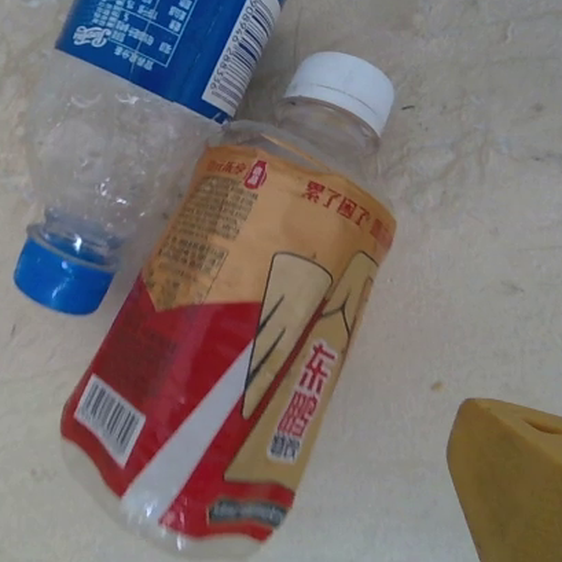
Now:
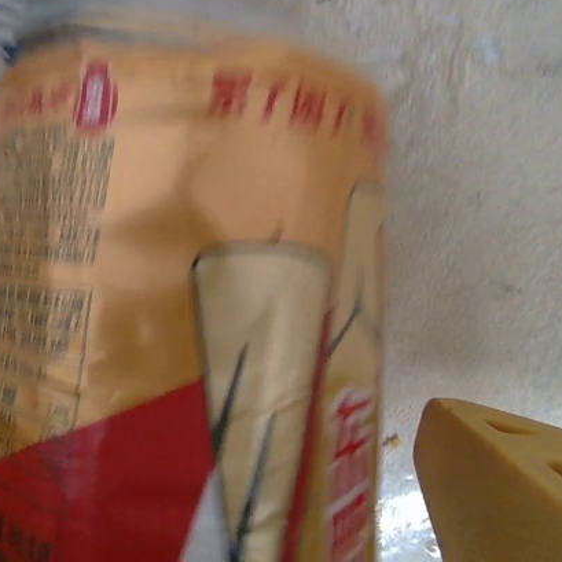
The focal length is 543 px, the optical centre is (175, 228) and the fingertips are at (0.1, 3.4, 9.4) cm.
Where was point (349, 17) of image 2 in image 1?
[421, 119]
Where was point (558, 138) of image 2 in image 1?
[544, 198]
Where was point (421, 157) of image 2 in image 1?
[461, 204]
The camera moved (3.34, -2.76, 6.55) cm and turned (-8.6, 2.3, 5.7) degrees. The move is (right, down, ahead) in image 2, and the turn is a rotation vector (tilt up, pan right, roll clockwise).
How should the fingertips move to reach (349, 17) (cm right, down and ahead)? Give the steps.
Same point in image 1: (421, 119)
Lens distortion: small
Corrected for the turn = (421, 119) rotated by (8.6, -2.3, -5.7) degrees = (389, 10)
Parallax in x = 389 - 349 = 40 px
Pixels from centre = 389 - 175 = 214 px
Depth = (focal length · move right - pixels from centre · move ahead) / parallax = (543 · 3.34 - 214 · 6.55) / 40 = (1813.62 - 1401.7) / 40 = 411.92 / 40 = 10.3 cm
Right of the camera = (x - centre x) · depth / focal length = (349 - 175) · 10.3 / 543 = 3.3 cm
Down from the camera = (y - centre y) · depth / focal length = (17 - 228) · 10.3 / 543 = -4.0 cm
Offset = (right, down, depth) - fingertips = (3.3, -4.0, 10.3) - (0.1, 3.4, 9.4) = (3.2, -7.4, 0.9) cm
Would the fingertips close on that exact spot? no
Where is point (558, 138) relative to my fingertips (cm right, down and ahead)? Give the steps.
Same point in image 1: (544, 198)
Lens distortion: small
Corrected for the turn = (544, 198) rotated by (8.6, -2.3, -5.7) degrees = (513, 81)
Parallax in y = 81 - 138 = -57 px
Pixels from centre = 81 - 228 = -147 px
Depth = (focal length · move down - pixels from centre · move ahead) / parallax = (543 · (-2.76) - (-147) · 6.55) / (-57) = (-1498.68 - (-962.85)) / (-57) = -535.83 / (-57) = 9.4 cm
Right of the camera = (x - centre x) · depth / focal length = (558 - 175) · 9.4 / 543 = 6.6 cm
Down from the camera = (y - centre y) · depth / focal length = (138 - 228) · 9.4 / 543 = -1.6 cm
Offset = (right, down, depth) - fingertips = (6.6, -1.6, 9.4) - (0.1, 3.4, 9.4) = (6.5, -5.0, 0.0) cm
Would the fingertips close on that exact spot? no
